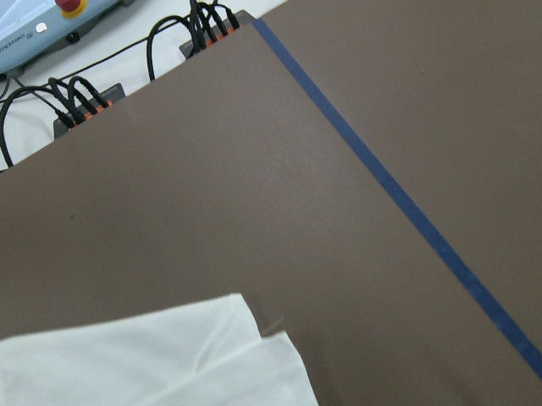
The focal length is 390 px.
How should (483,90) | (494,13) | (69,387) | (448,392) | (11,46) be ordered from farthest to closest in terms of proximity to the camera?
(11,46) → (494,13) → (483,90) → (69,387) → (448,392)

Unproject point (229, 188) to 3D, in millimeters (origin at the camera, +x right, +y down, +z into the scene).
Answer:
(-32, -10, 296)

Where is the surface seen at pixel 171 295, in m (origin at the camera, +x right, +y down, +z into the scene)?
(-0.070, 0.065, 0.273)

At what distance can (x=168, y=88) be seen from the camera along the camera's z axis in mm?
343

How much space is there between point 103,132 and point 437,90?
27.4cm

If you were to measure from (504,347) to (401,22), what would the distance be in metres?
0.255

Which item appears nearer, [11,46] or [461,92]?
[461,92]

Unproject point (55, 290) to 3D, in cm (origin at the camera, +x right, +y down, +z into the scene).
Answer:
(-16.0, 6.6, 29.0)

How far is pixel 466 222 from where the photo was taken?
25.5cm

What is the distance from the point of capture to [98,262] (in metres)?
0.292

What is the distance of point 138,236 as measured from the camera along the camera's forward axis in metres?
0.294

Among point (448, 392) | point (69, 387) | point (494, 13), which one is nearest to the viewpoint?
point (448, 392)

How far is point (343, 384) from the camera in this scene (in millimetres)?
233

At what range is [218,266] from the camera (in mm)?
275

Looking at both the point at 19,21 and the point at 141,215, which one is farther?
the point at 19,21

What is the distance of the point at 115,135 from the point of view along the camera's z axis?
33.4 centimetres

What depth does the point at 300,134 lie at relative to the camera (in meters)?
0.302

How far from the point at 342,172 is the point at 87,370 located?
0.728 ft

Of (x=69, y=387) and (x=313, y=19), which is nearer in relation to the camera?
(x=69, y=387)

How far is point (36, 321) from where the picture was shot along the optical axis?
28.3 centimetres

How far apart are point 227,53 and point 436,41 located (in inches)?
6.84

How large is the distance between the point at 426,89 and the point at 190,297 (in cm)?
23.2

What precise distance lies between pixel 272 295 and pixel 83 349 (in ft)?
0.445
